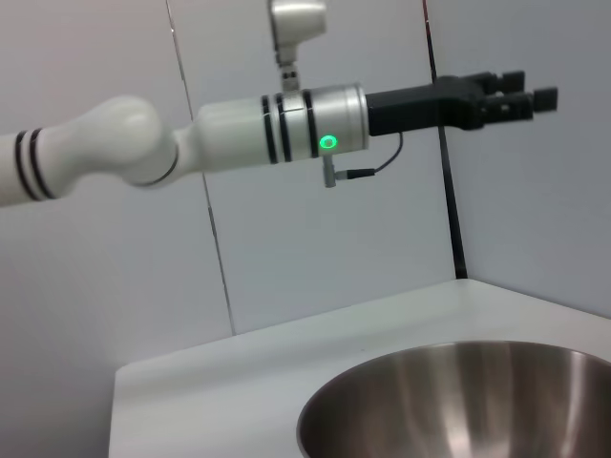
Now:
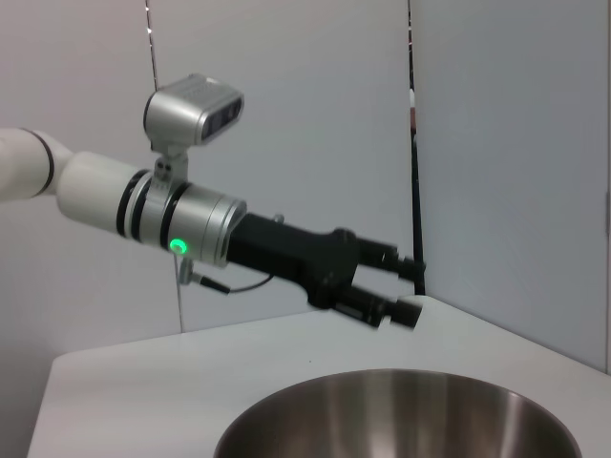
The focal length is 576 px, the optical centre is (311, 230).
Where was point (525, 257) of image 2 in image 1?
[565, 228]
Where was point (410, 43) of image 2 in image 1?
[427, 32]
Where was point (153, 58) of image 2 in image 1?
[184, 73]
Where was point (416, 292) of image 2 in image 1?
[458, 276]
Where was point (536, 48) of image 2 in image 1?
[556, 22]
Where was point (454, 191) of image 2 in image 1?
[486, 171]
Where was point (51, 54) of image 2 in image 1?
[89, 79]
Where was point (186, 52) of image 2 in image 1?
[214, 63]
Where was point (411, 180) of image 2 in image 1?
[442, 166]
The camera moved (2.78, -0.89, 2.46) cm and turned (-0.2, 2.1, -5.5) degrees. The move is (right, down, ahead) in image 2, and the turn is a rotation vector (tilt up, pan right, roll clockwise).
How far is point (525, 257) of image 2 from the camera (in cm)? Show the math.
In image 1: (565, 228)
Lens distortion: small
With the camera's turn undone = (565, 228) rotated by (0.2, -2.1, 5.5) degrees = (539, 249)
Shift in x = 539 - 525 = 14 px
Pixels from centre = 539 - 311 = 228 px
Depth = (focal length * move right - pixels from centre * move ahead) / shift = (576 * 2.78 - 228 * 2.46) / 14 = (1601.28 - 560.88) / 14 = 1040.4 / 14 = 74.3 cm
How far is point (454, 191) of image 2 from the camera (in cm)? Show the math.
In image 1: (486, 171)
Lens distortion: small
With the camera's turn undone = (486, 171) rotated by (0.2, -2.1, 5.5) degrees = (468, 185)
Shift in x = 468 - 454 = 14 px
Pixels from centre = 468 - 311 = 157 px
Depth = (focal length * move right - pixels from centre * move ahead) / shift = (576 * 2.78 - 157 * 2.46) / 14 = (1601.28 - 386.22) / 14 = 1215.06 / 14 = 86.8 cm
